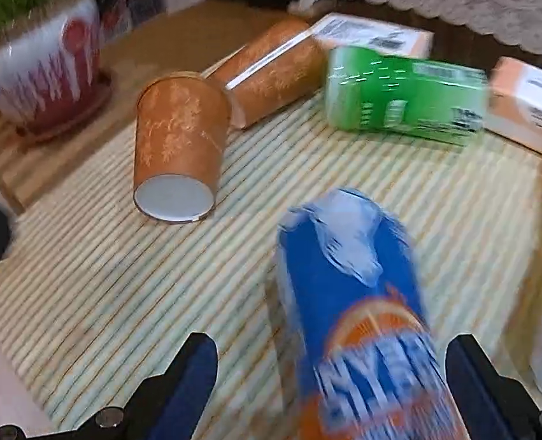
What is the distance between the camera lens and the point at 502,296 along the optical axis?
0.202 m

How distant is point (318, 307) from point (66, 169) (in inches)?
13.02

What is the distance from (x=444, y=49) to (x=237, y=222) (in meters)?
1.202

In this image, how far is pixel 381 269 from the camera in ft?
0.509

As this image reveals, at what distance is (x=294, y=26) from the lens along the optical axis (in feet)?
0.995

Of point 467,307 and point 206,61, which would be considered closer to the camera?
point 467,307

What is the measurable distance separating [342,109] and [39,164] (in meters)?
0.329

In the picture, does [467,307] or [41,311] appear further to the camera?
[41,311]

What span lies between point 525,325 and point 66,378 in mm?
275

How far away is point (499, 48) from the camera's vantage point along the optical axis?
0.982m

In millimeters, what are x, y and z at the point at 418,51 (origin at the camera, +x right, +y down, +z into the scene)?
(128, -154, 314)

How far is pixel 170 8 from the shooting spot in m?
2.374

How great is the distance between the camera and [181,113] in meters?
0.245

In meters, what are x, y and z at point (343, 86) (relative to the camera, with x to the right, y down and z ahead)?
(0.049, -0.095, 0.265)

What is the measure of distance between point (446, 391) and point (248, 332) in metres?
0.113

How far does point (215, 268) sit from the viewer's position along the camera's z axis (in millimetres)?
240

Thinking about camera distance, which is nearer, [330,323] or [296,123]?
[330,323]

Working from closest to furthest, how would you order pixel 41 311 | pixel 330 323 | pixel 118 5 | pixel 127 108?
pixel 330 323
pixel 41 311
pixel 127 108
pixel 118 5

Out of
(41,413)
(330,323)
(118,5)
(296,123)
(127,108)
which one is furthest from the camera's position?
(118,5)

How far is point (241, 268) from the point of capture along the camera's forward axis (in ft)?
0.783

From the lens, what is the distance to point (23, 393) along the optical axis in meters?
0.196

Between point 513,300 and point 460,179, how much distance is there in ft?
0.340

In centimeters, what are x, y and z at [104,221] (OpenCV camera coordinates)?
(-12.6, 0.0, 27.8)
